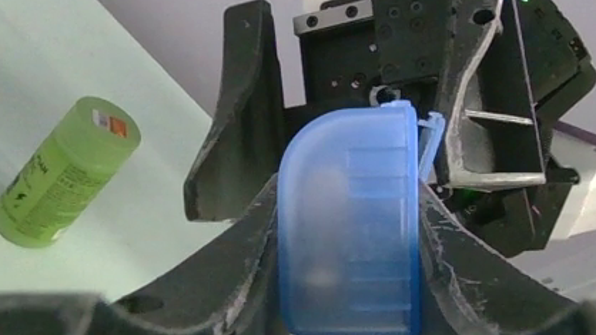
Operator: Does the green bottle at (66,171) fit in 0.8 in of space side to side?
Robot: No
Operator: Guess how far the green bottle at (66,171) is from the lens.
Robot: The green bottle at (66,171) has a depth from the camera of 39.6 cm.
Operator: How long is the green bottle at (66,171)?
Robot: Measured along its longest side, the green bottle at (66,171) is about 11.7 cm.
